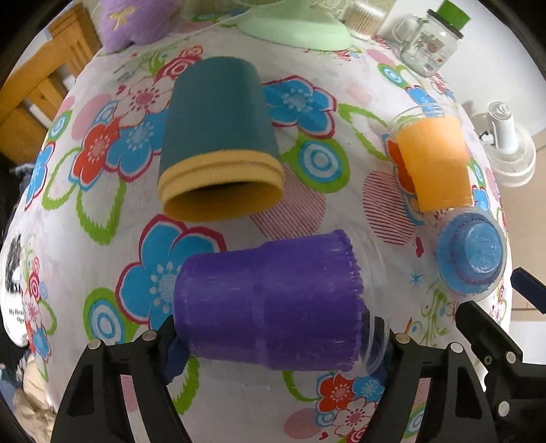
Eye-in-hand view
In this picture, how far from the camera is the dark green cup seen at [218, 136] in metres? approximately 0.082 m
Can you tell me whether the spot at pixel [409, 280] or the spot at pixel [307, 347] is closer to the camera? the spot at pixel [307, 347]
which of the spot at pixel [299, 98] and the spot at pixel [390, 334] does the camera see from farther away the spot at pixel [299, 98]
